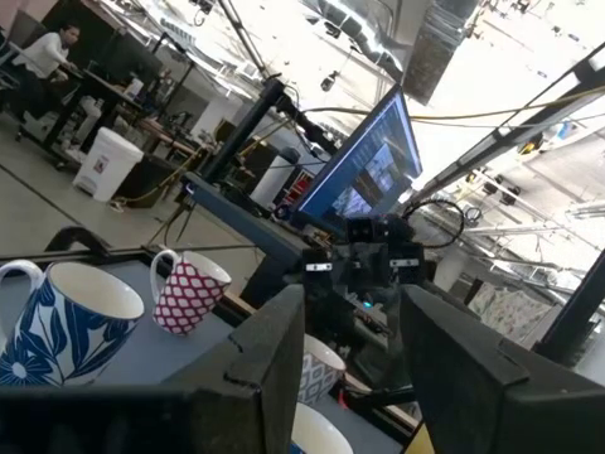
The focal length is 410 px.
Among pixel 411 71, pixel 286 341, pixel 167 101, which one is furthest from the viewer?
pixel 167 101

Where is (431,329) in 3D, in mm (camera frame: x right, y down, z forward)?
(26, 21, 82)

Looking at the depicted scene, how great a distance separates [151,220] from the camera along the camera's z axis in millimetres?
4139

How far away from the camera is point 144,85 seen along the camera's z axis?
418.6 centimetres

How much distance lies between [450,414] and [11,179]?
3.725 metres

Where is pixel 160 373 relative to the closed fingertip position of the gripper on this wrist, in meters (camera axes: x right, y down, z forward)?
(-0.184, 0.156, 0.383)

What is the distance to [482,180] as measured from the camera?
15.197ft

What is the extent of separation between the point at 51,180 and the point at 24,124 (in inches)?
34.07

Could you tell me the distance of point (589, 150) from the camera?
347.3 cm

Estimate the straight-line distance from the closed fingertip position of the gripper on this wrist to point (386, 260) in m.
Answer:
0.492

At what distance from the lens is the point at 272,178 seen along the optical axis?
1433mm

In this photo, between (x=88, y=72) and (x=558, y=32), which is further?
(x=88, y=72)

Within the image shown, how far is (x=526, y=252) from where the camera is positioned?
183.05 inches

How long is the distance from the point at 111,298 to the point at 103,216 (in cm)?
347.3

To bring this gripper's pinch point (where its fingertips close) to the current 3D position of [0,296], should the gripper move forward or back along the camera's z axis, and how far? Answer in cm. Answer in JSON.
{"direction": "forward", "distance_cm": 33.9}

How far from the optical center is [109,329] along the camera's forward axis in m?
0.305

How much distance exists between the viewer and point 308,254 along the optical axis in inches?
25.15

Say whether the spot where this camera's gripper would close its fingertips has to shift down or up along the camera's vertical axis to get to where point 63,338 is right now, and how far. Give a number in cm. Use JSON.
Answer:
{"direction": "down", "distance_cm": 5.9}

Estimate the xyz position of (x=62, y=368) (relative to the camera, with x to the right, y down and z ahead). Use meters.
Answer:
(-0.174, 0.103, 0.298)

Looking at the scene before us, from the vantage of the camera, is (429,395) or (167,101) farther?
(167,101)

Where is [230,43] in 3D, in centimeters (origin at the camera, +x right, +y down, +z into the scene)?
(-81.8, -207.5, 465.0)

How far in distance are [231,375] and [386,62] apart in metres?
4.005

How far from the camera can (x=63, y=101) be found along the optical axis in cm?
386.6

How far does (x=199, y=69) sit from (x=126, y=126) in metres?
1.120

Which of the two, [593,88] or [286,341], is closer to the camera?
[286,341]

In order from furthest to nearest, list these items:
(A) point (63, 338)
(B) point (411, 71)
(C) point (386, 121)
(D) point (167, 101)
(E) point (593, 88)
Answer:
(D) point (167, 101) → (B) point (411, 71) → (E) point (593, 88) → (C) point (386, 121) → (A) point (63, 338)

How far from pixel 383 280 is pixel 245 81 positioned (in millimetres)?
4547
